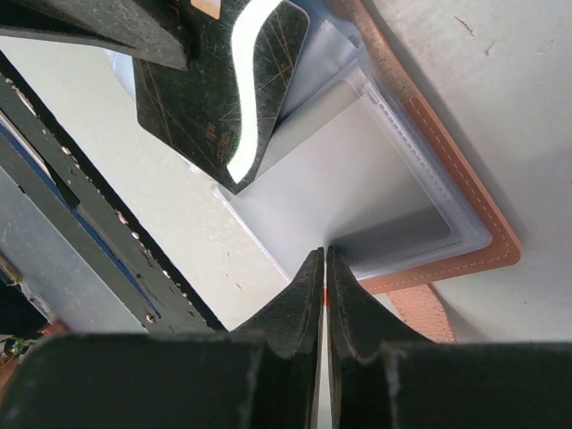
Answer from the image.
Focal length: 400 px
[request] Which one is closer up, pixel <548, 229> or pixel <117, 219>?
[reply] Pixel <548, 229>.
[request] What's farther from the viewpoint: pixel <540, 194> or pixel <451, 284>?
[reply] Pixel <451, 284>.
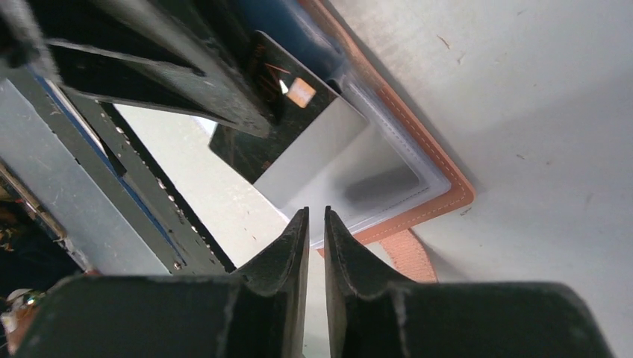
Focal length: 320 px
[request] Which one is closer up, pixel <212, 199> or pixel <306, 117>?
[reply] Pixel <306, 117>.
[request] What's farther from the viewpoint: pixel <99, 127> or pixel <509, 247>?
[reply] Pixel <99, 127>.
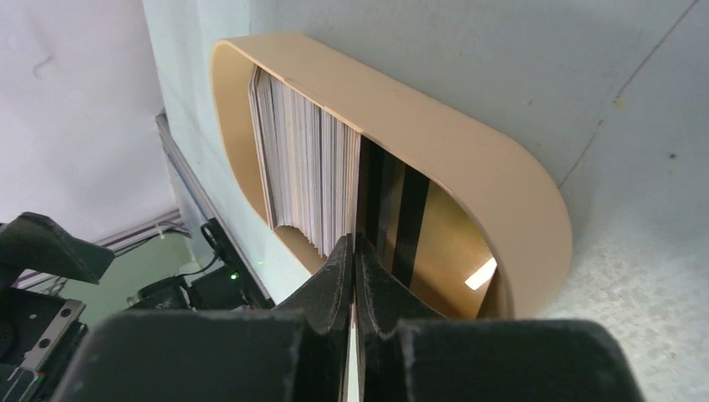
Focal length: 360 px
[request] Which one is closer up, pixel <325, 297> or pixel <235, 53>?
[reply] Pixel <325, 297>.
[request] What's farther from the viewpoint: pixel <109, 143> or pixel <336, 273>?
[reply] Pixel <109, 143>.
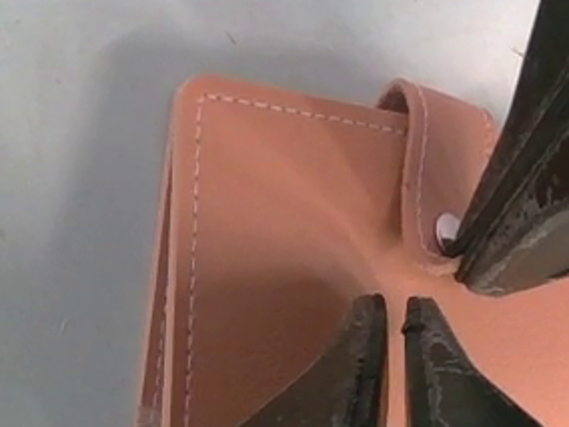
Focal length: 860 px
[request] Which one is closer up, pixel <271, 49> or pixel <245, 333>?
[reply] Pixel <245, 333>.
